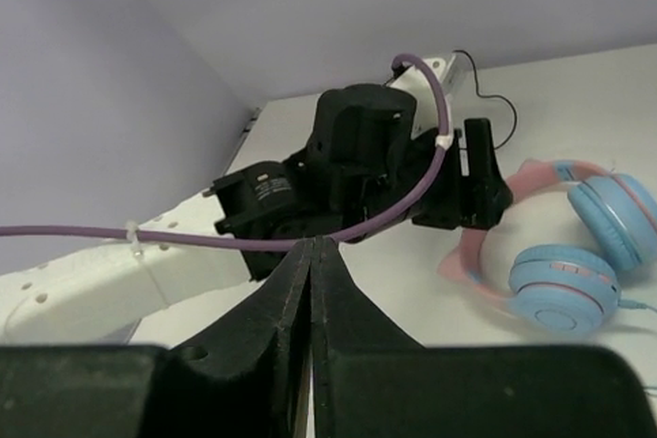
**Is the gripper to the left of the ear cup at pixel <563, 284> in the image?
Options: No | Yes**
Yes

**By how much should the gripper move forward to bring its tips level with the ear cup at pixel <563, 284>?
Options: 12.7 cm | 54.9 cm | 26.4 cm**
12.7 cm

